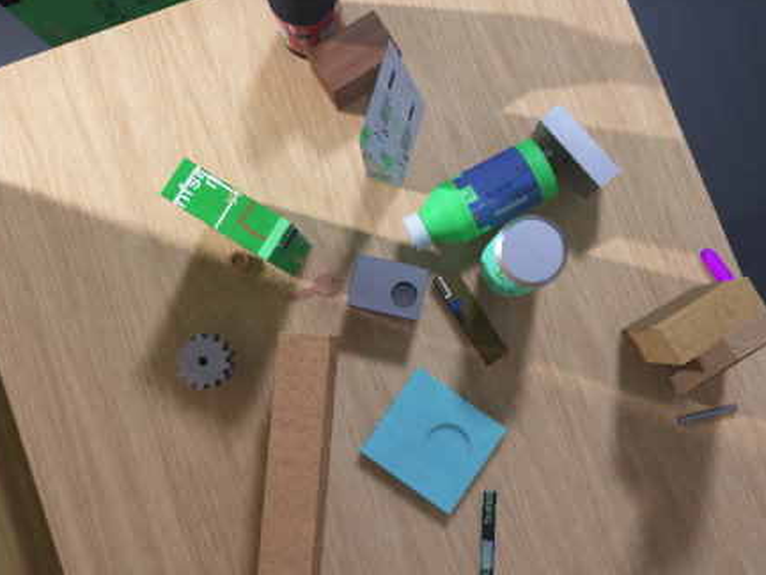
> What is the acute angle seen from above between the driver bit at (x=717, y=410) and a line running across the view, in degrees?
13 degrees
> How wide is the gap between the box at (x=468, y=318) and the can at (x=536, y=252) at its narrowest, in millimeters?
16 mm
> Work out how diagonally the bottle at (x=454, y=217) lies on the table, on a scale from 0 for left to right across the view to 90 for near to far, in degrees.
28 degrees
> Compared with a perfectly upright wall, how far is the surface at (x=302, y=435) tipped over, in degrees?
90 degrees
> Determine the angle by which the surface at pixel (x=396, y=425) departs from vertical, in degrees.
90 degrees
